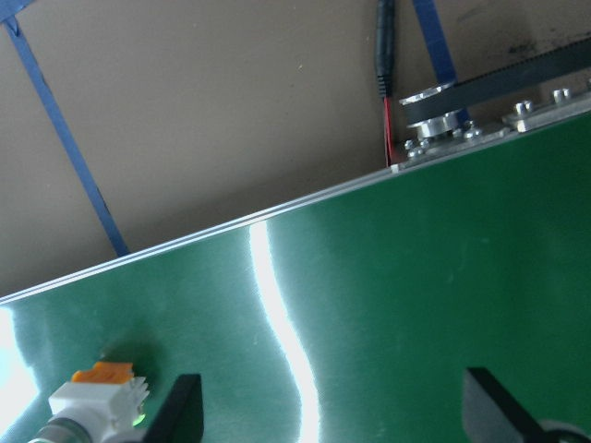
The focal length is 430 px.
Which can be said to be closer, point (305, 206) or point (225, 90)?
point (305, 206)

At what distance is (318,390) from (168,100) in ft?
0.647

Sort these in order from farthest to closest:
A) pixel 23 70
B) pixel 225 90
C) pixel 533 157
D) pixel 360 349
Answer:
pixel 23 70 → pixel 225 90 → pixel 360 349 → pixel 533 157

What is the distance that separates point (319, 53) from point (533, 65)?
0.114 meters

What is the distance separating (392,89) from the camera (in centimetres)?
24.0

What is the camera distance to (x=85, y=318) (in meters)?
0.252

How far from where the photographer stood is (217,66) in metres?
0.258

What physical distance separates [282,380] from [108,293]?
11.0 centimetres

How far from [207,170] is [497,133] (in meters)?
0.175

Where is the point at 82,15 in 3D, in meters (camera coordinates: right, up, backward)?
(-0.136, 0.129, -0.266)

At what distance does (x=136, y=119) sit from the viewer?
279 mm

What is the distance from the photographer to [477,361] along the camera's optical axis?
20.9 cm

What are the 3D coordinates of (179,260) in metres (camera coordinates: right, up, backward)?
(-0.063, -0.021, -0.226)

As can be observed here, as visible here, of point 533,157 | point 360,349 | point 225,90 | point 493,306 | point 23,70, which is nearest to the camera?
point 533,157

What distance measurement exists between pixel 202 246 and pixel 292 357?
7.7 centimetres

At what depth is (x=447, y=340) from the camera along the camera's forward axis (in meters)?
0.209

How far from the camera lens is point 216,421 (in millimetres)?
254

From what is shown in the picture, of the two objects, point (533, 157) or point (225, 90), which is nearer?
point (533, 157)

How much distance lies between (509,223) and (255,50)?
0.168 m

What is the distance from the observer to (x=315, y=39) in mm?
242

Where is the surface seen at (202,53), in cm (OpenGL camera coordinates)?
(-5.8, 10.1, -25.8)

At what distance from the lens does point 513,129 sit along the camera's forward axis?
0.177 m

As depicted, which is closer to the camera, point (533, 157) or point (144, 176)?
point (533, 157)
